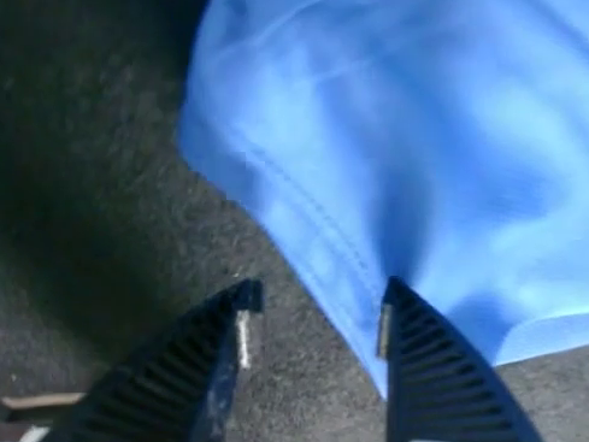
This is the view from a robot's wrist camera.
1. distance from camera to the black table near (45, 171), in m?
0.15 metres
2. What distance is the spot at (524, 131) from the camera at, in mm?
125 millimetres
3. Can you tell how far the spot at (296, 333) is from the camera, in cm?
18 centimetres
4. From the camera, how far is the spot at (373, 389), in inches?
7 inches
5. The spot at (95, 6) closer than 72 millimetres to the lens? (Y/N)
N
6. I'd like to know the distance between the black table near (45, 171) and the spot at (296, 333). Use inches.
4 inches
